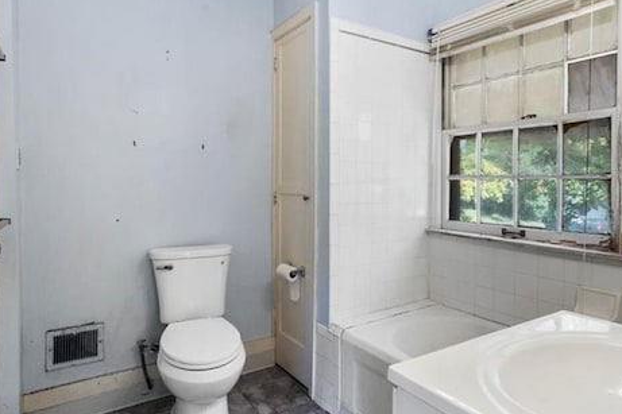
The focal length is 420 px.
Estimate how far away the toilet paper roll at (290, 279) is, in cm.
235.9
